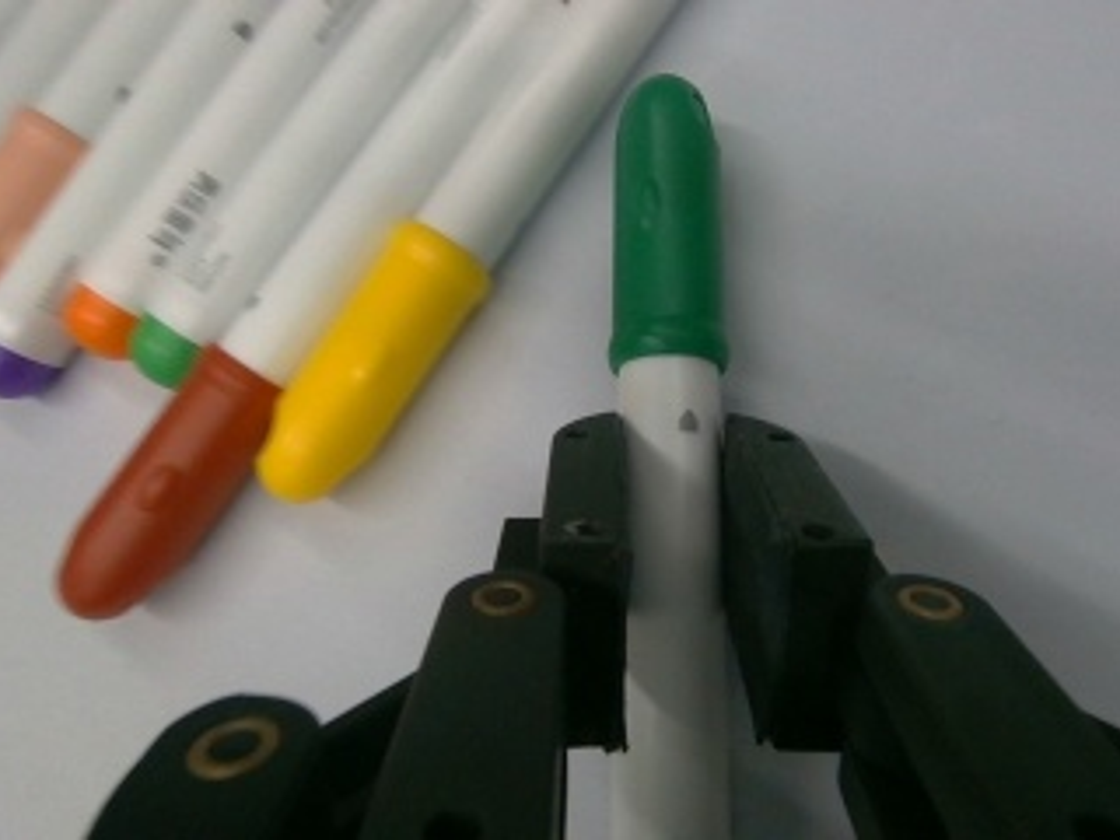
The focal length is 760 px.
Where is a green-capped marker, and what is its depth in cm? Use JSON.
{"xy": [666, 264], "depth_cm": 9.3}
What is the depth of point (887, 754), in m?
0.064
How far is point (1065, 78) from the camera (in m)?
0.122
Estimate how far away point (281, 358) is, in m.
0.121
